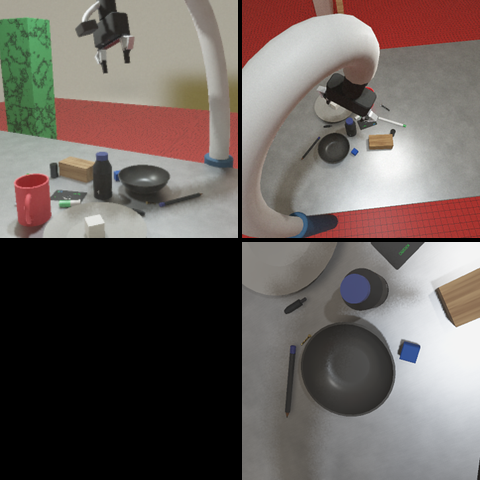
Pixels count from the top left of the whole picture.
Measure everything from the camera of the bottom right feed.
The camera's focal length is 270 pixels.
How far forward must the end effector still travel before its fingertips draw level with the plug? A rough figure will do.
34 centimetres
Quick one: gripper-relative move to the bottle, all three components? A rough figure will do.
right: 3 centimetres / up: 6 centimetres / forward: 20 centimetres
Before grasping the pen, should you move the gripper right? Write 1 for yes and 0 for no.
0
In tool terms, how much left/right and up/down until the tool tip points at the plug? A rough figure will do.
left: 6 centimetres / up: 4 centimetres
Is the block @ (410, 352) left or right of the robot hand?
right
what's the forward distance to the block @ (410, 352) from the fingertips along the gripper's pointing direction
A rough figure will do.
27 centimetres
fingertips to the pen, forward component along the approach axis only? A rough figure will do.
34 centimetres
